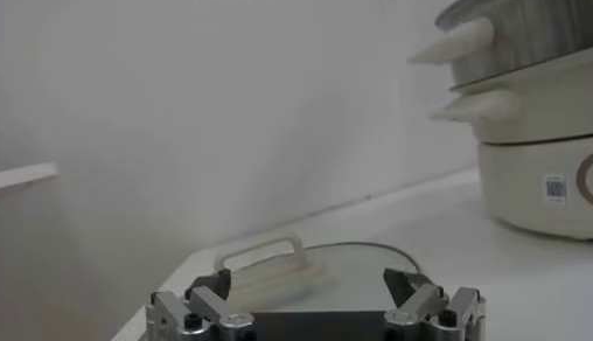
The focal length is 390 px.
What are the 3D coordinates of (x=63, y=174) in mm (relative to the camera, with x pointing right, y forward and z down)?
(-438, 707, 8)

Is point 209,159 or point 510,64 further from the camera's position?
point 209,159

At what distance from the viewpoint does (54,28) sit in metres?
0.676

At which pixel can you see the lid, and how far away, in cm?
[365, 265], 40.5 cm

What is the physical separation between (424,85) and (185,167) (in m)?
0.450

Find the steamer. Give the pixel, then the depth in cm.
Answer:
(565, 96), 27.7 cm

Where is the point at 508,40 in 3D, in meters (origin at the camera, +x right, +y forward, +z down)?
(0.159, 0.297, -0.097)

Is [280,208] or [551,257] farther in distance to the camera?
[280,208]

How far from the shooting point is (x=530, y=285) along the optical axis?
27.8cm

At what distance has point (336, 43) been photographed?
67.5cm

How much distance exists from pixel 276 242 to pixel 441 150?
0.339 meters

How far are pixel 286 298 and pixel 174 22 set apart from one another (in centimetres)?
52.3

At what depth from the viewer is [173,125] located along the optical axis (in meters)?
0.695

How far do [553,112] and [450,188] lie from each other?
0.327m

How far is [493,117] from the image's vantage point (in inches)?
12.40

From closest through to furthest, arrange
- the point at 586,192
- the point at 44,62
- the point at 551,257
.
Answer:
the point at 586,192 → the point at 551,257 → the point at 44,62

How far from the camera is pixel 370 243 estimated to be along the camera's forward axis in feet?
1.525

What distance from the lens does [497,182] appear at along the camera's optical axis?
0.362 m

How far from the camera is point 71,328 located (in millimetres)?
744
